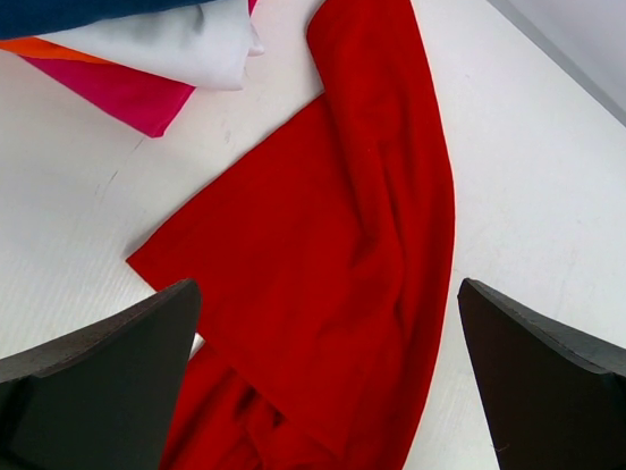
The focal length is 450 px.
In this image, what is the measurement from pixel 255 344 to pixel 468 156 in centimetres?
26.6

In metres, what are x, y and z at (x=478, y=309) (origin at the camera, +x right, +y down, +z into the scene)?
(0.049, 0.022, 0.129)

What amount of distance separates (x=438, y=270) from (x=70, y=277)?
28.2cm

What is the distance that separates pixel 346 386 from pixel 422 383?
0.225 feet

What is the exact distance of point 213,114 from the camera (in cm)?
32.9

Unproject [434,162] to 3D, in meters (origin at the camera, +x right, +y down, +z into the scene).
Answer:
(0.107, -0.063, 0.387)

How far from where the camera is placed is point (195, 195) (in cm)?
32.4

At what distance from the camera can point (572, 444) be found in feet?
0.254

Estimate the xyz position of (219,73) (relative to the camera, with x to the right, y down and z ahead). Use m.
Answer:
(-0.053, -0.092, 0.257)

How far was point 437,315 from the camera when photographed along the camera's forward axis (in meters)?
0.383

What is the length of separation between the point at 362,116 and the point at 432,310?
0.577ft

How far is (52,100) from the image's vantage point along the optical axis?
29.2 centimetres

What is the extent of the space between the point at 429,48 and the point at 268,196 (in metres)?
0.210

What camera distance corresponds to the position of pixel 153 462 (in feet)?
0.372

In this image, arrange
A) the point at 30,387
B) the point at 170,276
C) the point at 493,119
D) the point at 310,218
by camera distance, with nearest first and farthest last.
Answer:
the point at 30,387
the point at 170,276
the point at 310,218
the point at 493,119

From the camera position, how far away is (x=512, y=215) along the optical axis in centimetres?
44.7

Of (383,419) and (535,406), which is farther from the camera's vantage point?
(383,419)

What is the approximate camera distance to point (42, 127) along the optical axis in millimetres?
290

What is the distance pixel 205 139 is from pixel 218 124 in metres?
0.015

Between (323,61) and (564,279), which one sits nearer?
(323,61)

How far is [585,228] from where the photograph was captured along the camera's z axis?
0.491 m

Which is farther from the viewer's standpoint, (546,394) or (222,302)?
(222,302)

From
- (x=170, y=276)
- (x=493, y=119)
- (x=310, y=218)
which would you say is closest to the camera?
(x=170, y=276)
